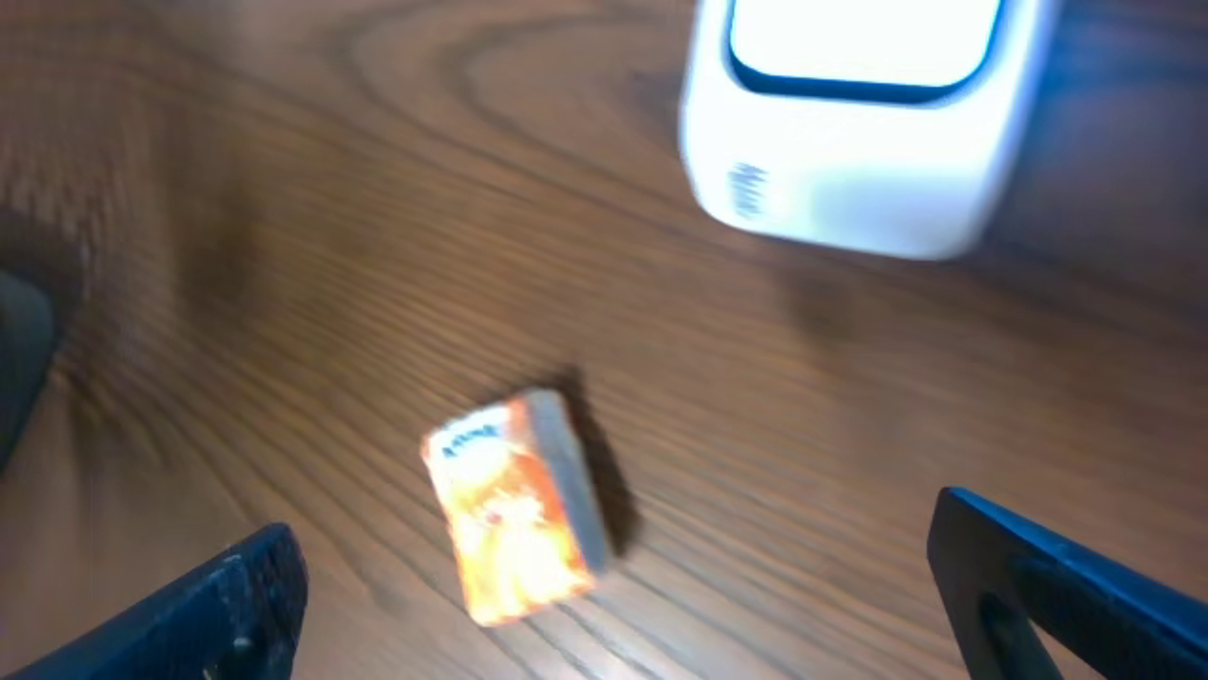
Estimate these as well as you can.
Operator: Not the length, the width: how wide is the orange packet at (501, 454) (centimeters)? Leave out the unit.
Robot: 5.4
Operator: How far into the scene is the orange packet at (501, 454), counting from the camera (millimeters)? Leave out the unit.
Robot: 225
